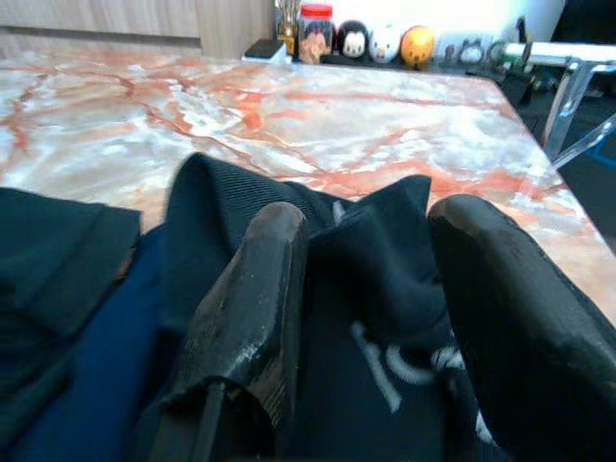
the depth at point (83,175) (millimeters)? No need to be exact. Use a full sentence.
From the lens, point (83,175) is about 341 mm away.
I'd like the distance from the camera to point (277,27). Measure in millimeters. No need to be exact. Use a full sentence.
The range from the camera to point (277,27) is 1195 mm.
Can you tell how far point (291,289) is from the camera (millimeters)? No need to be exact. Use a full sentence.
Point (291,289) sits 66 mm from the camera.
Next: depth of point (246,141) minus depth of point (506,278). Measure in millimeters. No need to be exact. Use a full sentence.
Relative to the camera, point (246,141) is deeper than point (506,278) by 343 mm.
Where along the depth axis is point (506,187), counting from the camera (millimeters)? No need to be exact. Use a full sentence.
Point (506,187) lies at roughly 355 mm from the camera.
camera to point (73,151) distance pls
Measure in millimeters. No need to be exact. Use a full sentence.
In this image, the depth of point (73,151) is roughly 378 mm.
